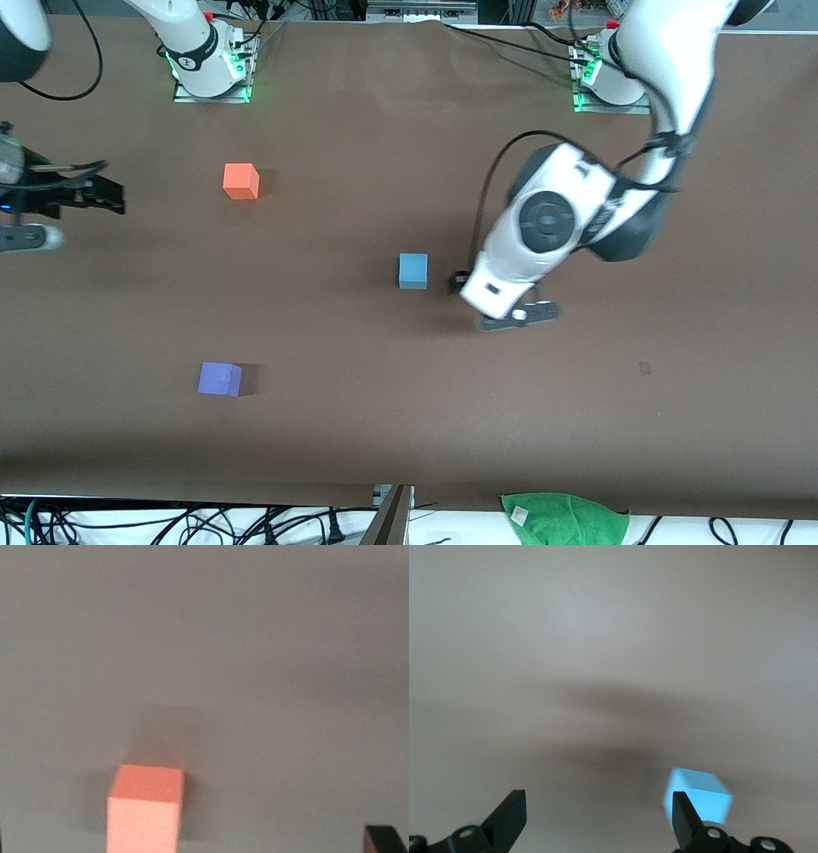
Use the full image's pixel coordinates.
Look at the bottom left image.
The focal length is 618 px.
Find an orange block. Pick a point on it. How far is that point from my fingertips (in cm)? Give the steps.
Where the fingertips would meet: at (187, 835), depth ≈ 16.4 cm
Orange block: at (147, 812), depth ≈ 54.1 cm
Ahead = object depth − fingertip depth = 54.1 − 16.4 = 37.7 cm
Right of the fingertips ≈ -6.1 cm
Down from the fingertips ≈ 11.7 cm
Distance = √(ahead² + right² + down²) = √(37.7² + (-6.1)² + 11.7²) = 39.9 cm
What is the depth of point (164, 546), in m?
0.530
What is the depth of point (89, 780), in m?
0.601
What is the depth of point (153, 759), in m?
0.593
